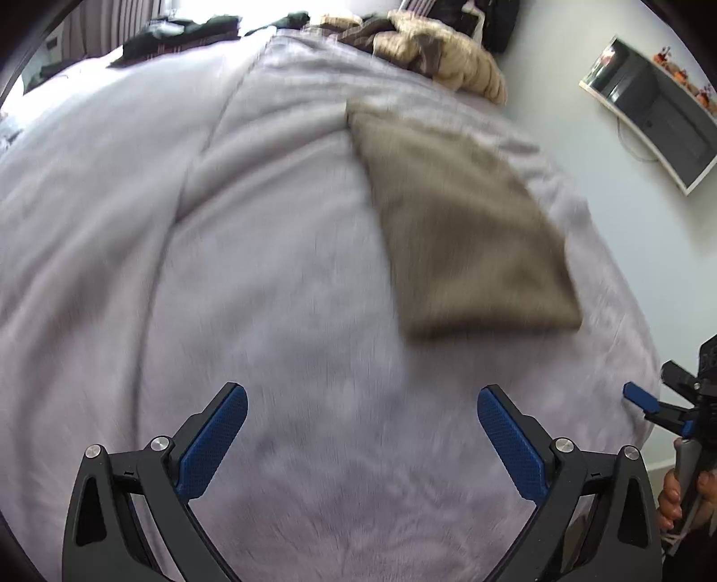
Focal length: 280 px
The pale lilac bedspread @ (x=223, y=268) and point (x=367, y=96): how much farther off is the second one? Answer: 16.8 cm.
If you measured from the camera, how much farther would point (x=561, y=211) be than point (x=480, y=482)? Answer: 21.2 cm.
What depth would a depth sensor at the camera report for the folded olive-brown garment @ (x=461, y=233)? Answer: 19.6 cm.
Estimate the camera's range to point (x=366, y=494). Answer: 11.8 cm.
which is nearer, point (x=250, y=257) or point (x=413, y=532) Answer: Point (x=413, y=532).
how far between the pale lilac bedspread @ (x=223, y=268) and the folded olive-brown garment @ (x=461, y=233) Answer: 17.2 cm.
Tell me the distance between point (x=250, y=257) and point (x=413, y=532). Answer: 19.5 cm.
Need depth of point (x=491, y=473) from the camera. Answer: 13.8 cm.
